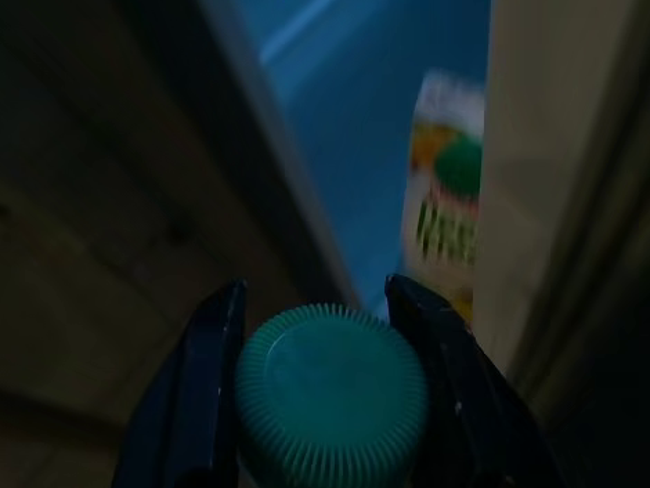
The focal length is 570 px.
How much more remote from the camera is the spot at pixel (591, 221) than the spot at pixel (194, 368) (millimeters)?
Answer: 43 millimeters
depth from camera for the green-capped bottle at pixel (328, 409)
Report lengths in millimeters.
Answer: 79 millimeters
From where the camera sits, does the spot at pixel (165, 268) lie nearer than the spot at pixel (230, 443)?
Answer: no
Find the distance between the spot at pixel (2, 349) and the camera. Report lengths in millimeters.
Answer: 843 millimeters
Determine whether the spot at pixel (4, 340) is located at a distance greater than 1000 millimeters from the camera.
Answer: no
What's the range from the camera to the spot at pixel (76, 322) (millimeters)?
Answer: 838 millimeters
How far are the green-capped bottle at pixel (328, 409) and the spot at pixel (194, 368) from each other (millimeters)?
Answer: 20 millimeters
